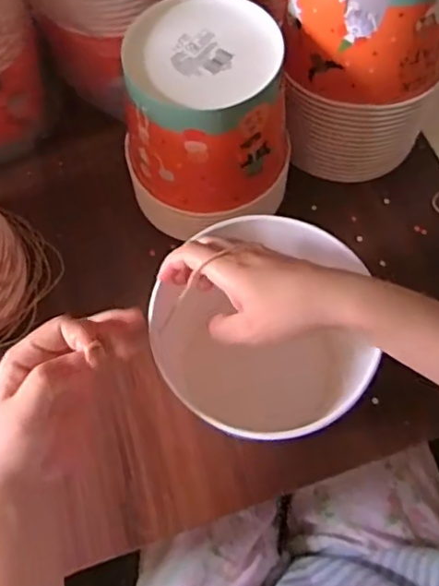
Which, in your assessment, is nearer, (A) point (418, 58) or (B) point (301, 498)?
(A) point (418, 58)

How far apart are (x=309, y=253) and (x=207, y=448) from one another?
192mm

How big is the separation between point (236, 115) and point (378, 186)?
0.796 feet

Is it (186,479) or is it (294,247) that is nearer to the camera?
(294,247)

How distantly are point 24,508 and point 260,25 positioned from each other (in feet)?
1.292

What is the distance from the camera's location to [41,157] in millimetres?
620

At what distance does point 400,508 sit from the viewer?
0.599 m

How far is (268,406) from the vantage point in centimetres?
53.7

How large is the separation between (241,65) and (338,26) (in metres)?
0.085

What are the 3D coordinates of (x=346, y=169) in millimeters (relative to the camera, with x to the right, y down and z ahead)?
(134, -131, 595)

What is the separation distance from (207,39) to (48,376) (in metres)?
0.303

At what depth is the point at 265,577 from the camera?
0.596m

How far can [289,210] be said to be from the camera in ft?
1.966

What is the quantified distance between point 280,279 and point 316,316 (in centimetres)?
3.2

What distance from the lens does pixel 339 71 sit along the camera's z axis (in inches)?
19.00

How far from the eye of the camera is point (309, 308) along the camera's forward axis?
0.360 metres

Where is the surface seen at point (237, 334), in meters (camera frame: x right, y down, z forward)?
(0.011, 0.026, 0.373)

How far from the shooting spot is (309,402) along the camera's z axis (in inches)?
20.91

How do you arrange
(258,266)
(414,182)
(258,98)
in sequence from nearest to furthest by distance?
(258,266), (258,98), (414,182)

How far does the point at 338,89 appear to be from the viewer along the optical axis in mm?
498

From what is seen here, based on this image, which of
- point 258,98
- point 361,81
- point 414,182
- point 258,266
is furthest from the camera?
point 414,182

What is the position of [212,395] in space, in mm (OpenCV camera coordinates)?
(-7, 91, 537)
